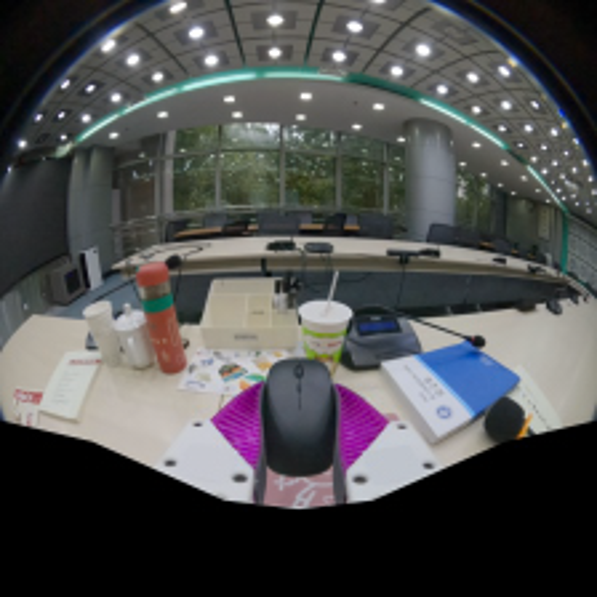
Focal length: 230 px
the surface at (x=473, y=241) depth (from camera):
3.25 meters
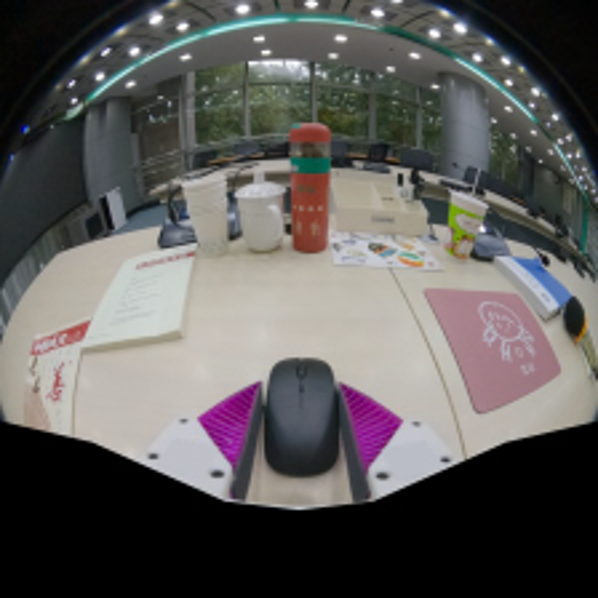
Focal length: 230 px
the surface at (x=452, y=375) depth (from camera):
0.20 meters
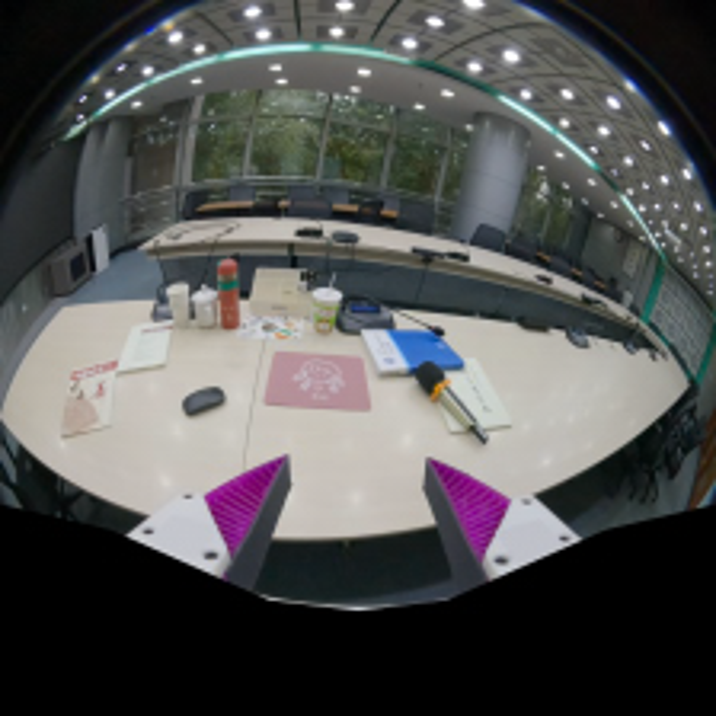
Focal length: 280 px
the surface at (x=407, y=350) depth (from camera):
0.87 meters
